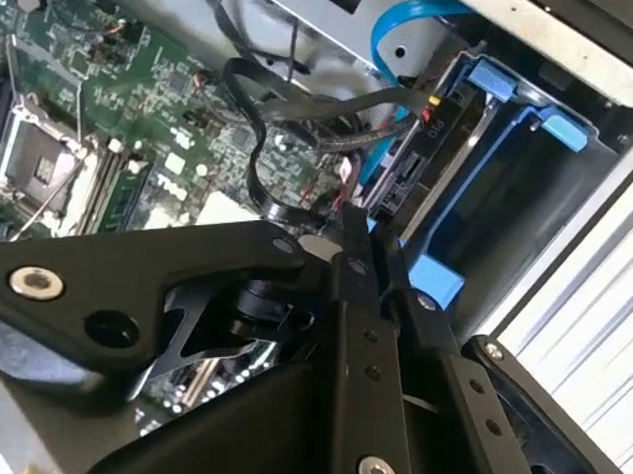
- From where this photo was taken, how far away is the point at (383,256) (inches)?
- 5.7 inches
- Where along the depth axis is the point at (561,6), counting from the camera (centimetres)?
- 15.4 centimetres
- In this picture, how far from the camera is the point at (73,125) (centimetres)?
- 39.0 centimetres
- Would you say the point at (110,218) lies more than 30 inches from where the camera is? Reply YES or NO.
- NO
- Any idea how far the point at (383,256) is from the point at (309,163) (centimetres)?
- 21.2 centimetres
